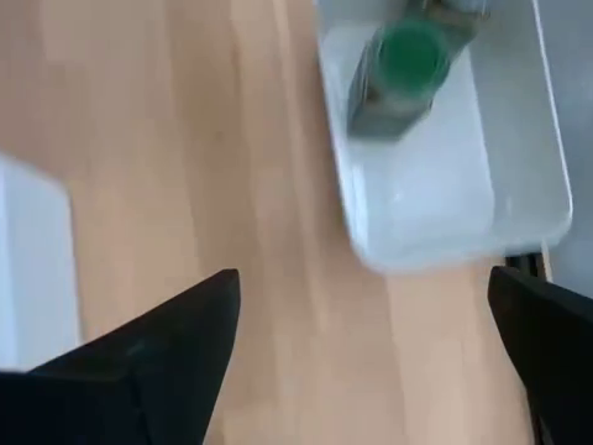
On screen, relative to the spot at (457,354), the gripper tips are higher.
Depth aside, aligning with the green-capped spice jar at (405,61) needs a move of 3.4 cm right and 6.1 cm up.
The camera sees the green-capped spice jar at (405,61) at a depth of 21.3 cm.
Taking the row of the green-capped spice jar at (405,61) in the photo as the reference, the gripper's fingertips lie below it.
